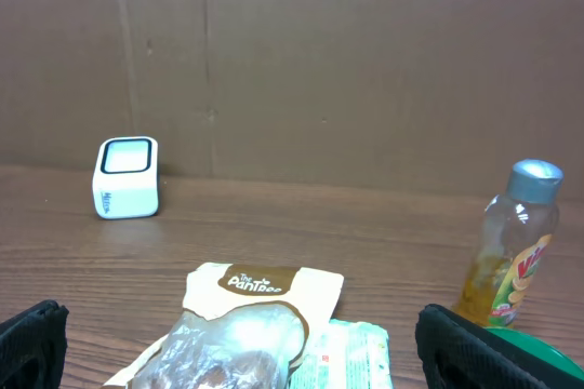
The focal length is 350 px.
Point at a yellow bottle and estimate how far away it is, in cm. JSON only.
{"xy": [513, 254], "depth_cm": 27.1}
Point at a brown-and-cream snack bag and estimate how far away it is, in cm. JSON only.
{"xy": [253, 314], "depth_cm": 28.8}
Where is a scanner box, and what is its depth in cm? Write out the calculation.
Pixel: (129, 178)
Opposite edges: (92, 179), (158, 176)
Apparent size = √((158 − 92)² + (179 − 176)²) = 66 px
Real size ≈ 9.2 cm
Distance from the camera = focal length × real size / apparent size = 350 × 9.2 / 66 = 48.8 cm
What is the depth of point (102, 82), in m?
0.617
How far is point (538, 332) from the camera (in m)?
0.323
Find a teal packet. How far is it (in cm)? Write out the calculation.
Pixel: (345, 351)
Opposite edges: (305, 353), (388, 353)
Apparent size = 388 − 305 = 83 px
Real size ≈ 6.4 cm
Distance from the camera = focal length × real size / apparent size = 350 × 6.4 / 83 = 27.0 cm
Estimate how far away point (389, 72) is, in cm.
52.7
